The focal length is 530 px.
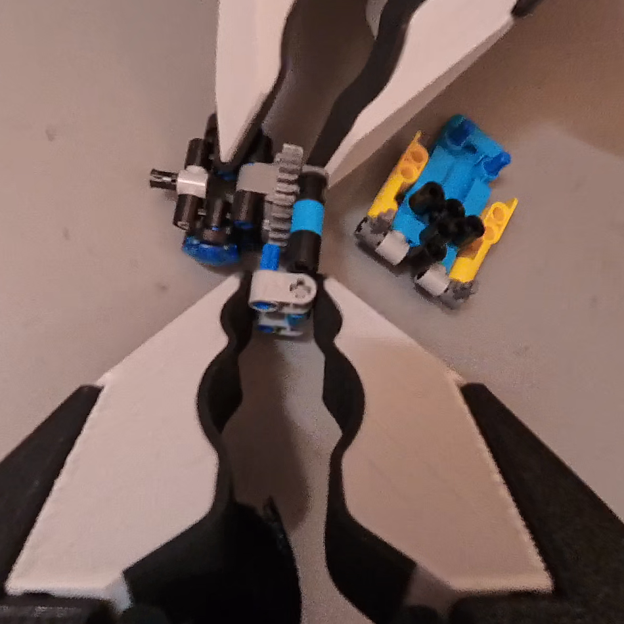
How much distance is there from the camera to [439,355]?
173 millimetres

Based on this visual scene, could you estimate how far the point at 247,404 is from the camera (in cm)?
14.9

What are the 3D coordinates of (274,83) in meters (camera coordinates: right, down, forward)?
(-0.009, -0.052, 0.123)

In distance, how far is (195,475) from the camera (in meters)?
0.075

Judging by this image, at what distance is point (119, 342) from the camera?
0.141 m

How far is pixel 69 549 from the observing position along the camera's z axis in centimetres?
6.4

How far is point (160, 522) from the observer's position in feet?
0.224

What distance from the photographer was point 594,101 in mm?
217

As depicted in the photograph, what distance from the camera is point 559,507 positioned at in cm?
7.3

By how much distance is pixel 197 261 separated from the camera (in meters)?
0.152
